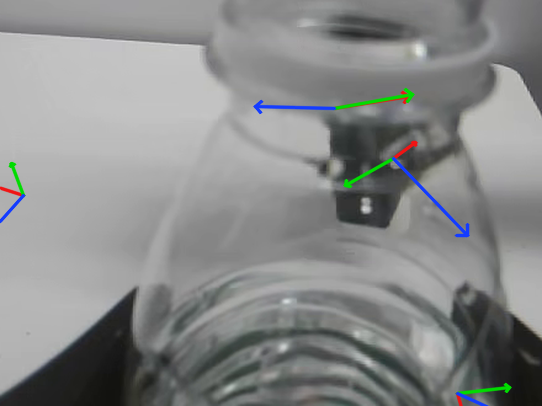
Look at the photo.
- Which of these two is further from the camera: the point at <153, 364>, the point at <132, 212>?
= point at <132, 212>
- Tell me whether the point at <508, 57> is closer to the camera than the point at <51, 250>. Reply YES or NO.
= NO
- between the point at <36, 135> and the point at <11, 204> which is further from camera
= point at <36, 135>
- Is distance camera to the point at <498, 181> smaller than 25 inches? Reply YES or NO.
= YES
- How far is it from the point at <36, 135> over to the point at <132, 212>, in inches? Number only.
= 5.0
